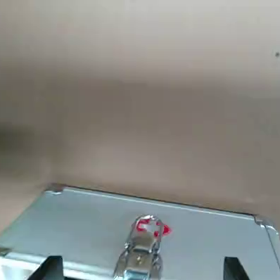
Question: Give the distance from the end effector fingertips to the latch seen at (141, 245).
Answer: 58 millimeters

